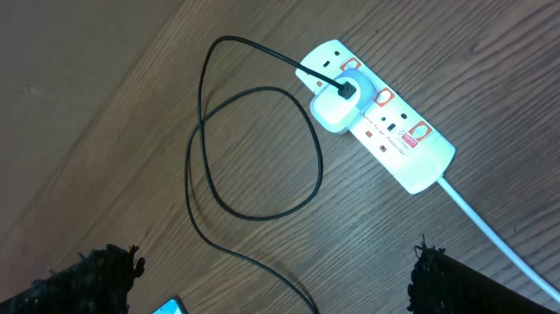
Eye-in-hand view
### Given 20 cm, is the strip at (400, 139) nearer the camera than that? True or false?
false

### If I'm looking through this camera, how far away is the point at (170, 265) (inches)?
That's 18.7 in.

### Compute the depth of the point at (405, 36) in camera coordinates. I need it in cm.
Its depth is about 34.3 cm.

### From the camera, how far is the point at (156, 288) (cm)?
Approximately 48.5 cm.

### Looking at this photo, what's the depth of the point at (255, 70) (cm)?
42.4 cm from the camera.

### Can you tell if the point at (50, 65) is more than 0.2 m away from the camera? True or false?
true

